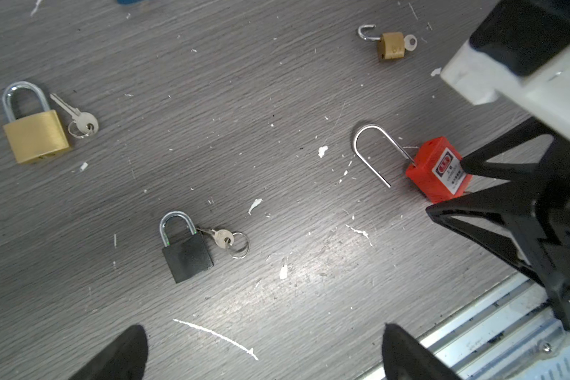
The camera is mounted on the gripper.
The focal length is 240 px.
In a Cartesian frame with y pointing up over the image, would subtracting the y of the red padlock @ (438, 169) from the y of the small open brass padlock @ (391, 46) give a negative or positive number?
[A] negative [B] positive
[B] positive
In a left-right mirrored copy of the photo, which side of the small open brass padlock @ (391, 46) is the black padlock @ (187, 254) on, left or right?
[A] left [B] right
[B] right
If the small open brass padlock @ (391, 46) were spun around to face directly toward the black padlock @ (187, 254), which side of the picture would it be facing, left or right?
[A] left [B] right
[A] left
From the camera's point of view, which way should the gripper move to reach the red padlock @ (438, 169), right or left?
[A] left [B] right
[B] right
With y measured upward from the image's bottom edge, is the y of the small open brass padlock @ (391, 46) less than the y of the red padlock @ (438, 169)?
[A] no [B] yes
[A] no
